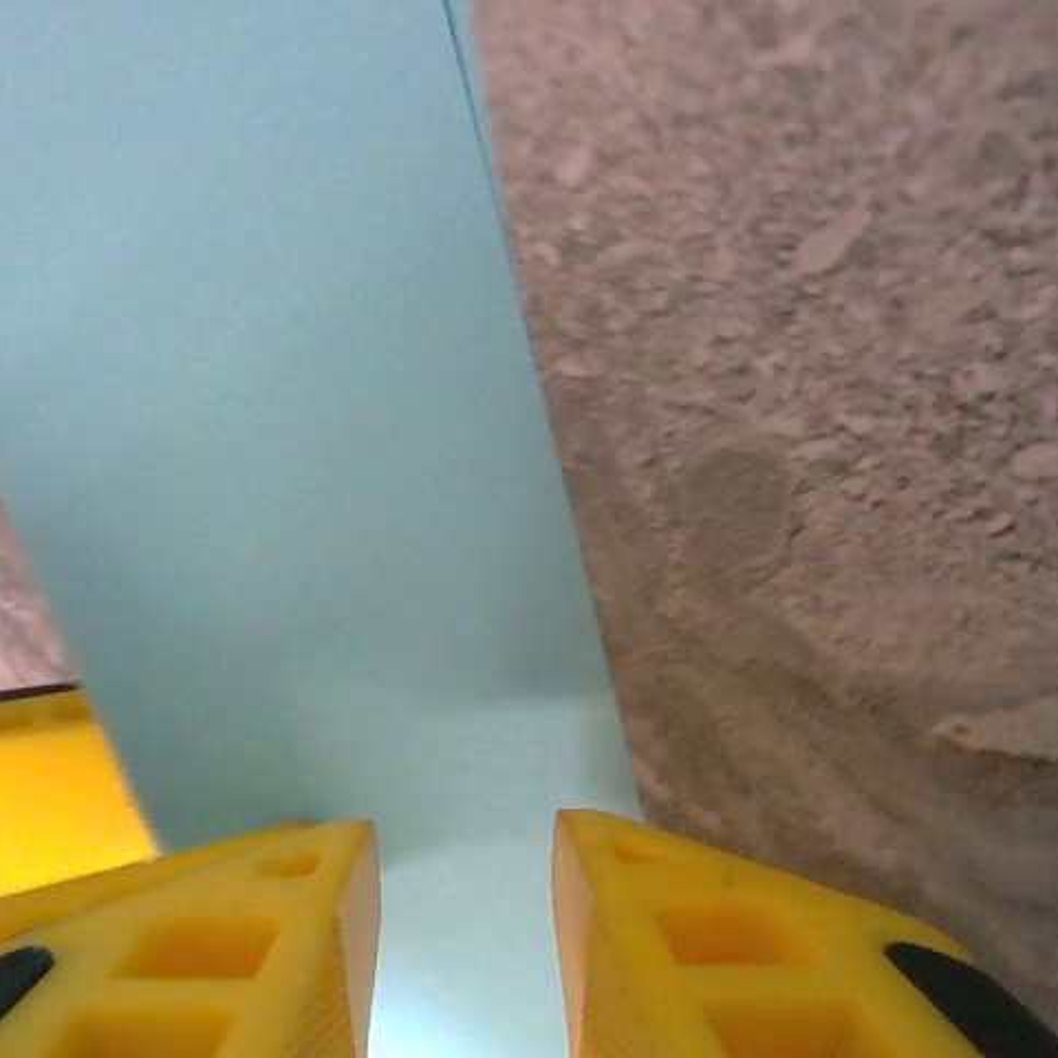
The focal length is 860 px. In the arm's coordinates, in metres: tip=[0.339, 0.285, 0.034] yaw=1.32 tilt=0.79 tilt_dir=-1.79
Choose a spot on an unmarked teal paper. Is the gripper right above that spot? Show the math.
Unmarked teal paper: pixel (199, 241)
Going straight down, the gripper lands at: (555, 786)
Gap right in the image ≈ -0.045 m
Gap up in the image ≈ 0.060 m
Image right, in the arm's axes = (cos(yaw), sin(yaw)) = (cos(1.32), sin(1.32)) = (0.248, 0.969)
Image up, in the arm's axes = (-sin(yaw), cos(yaw)) = (-0.969, 0.248)
Move = gap right × image right + gap up × image up = -0.045 × (0.248, 0.969) + 0.060 × (-0.969, 0.248) = (-0.069, -0.029) m
New position = tip + move = (0.339, 0.285) + (-0.069, -0.029) = (0.270, 0.256) m
Length of the move = √((-0.069)² + (-0.029)²) = 0.075 m
Lined up (within 0.02 m)? 0.075 ≥ 0.02, so no
